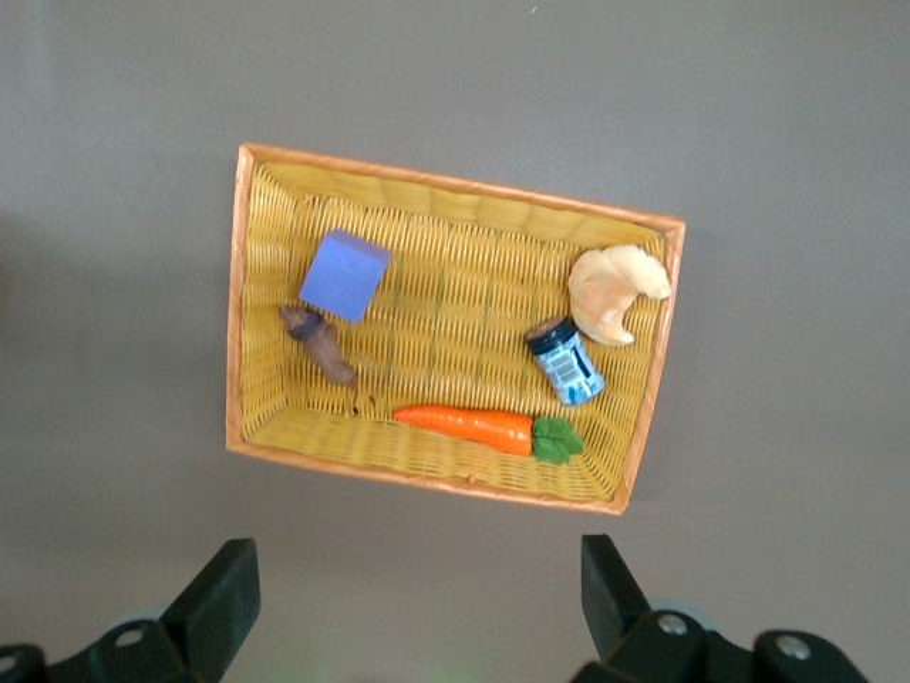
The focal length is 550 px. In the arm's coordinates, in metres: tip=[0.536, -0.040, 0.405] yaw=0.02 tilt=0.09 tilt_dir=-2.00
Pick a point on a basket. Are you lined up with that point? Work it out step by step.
Basket: at (485, 255)
Where the gripper would land: (459, 323)
Error right in the image ≈ 0.027 m
Error up in the image ≈ 0.067 m
Image right, in the arm's axes = (cos(yaw), sin(yaw)) = (cos(0.02), sin(0.02)) = (1.000, 0.020)
Image up, in the arm's axes = (-sin(yaw), cos(yaw)) = (-0.020, 1.000)
Move = error right × image right + error up × image up = 0.027 × (1.000, 0.020) + 0.067 × (-0.020, 1.000) = (0.026, 0.068) m
Goal = tip + move = (0.536, -0.040) + (0.026, 0.068) = (0.562, 0.028) m
Distance to move = √(0.026² + 0.068²) = 0.073 m
Lined up (within 0.02 m)? 0.073 ≥ 0.02, so no
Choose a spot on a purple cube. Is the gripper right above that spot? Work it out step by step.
Purple cube: at (349, 263)
Where the gripper would land: (459, 323)
Error right in the image ≈ -0.093 m
Error up in the image ≈ 0.065 m
Image right, in the arm's axes = (cos(yaw), sin(yaw)) = (cos(0.02), sin(0.02)) = (1.000, 0.020)
Image up, in the arm's axes = (-sin(yaw), cos(yaw)) = (-0.020, 1.000)
Move = error right × image right + error up × image up = -0.093 × (1.000, 0.020) + 0.065 × (-0.020, 1.000) = (-0.094, 0.063) m
Goal = tip + move = (0.536, -0.040) + (-0.094, 0.063) = (0.442, 0.023) m
Distance to move = √((-0.094)² + 0.063²) = 0.113 m
Lined up (within 0.02 m)? 0.113 ≥ 0.02, so no
